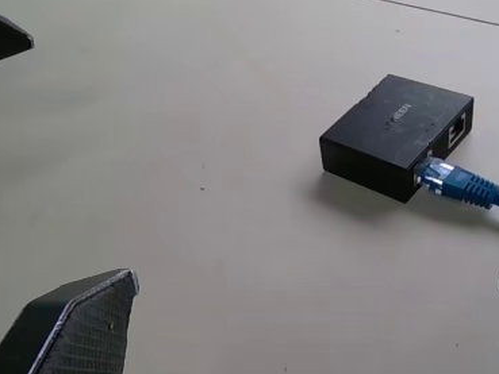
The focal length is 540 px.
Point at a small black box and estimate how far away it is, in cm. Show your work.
Location: (405, 120)
Opposite edges: (353, 180), (437, 88)
Apparent span = sqrt((437 - 353)^2 + (180 - 88)^2) = 125 px
Real span: about 5.8 cm
Depth = focal length * real span / apparent span = 540 * 5.8 / 125 = 25.1 cm
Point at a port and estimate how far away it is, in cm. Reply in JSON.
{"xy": [456, 130], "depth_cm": 23.4}
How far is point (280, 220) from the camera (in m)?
0.235
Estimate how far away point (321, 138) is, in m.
0.236
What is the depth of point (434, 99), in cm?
23.8
